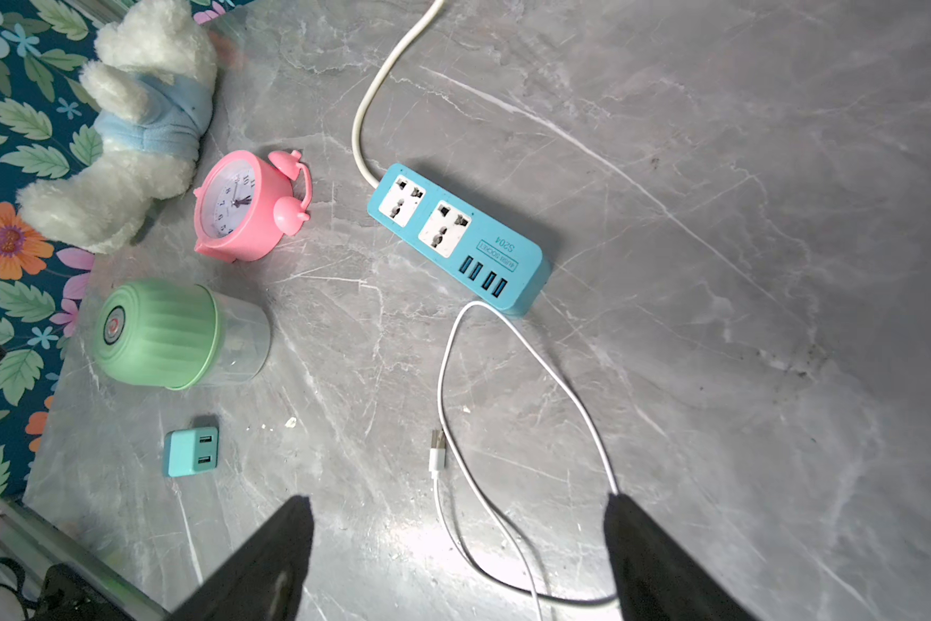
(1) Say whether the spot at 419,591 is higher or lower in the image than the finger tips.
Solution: lower
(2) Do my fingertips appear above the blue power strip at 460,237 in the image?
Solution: no
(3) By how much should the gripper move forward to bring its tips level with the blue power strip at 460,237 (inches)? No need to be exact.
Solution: 8
